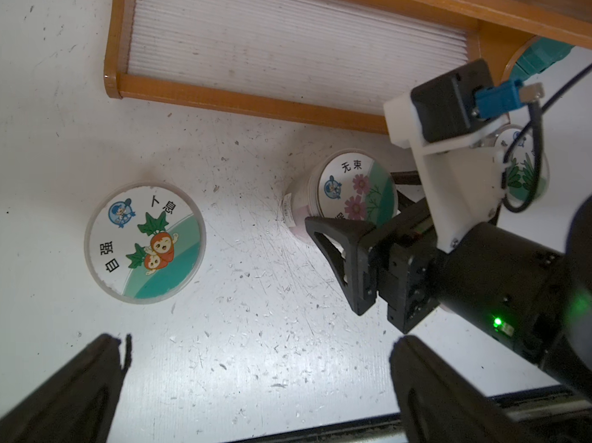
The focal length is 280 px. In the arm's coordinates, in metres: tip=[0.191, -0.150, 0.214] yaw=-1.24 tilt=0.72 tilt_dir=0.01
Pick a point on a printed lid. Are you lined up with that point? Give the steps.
Printed lid: pixel (145, 238)
Going straight down, the gripper lands at: (205, 285)
Error right in the image ≈ -0.051 m
Error up in the image ≈ 0.041 m
Image right, in the arm's axes = (cos(yaw), sin(yaw)) = (cos(-1.24), sin(-1.24)) = (0.325, -0.946)
Image up, in the arm's axes = (-sin(yaw), cos(yaw)) = (0.946, 0.325)
Move = error right * image right + error up * image up = -0.051 * (0.325, -0.946) + 0.041 * (0.946, 0.325) = (0.022, 0.062) m
New position = tip + move = (0.191, -0.150) + (0.022, 0.062) = (0.213, -0.088) m
Length of the move = sqrt(0.022^2 + 0.062^2) = 0.066 m
Lined up (within 0.02 m)? 0.066 >= 0.02, so no
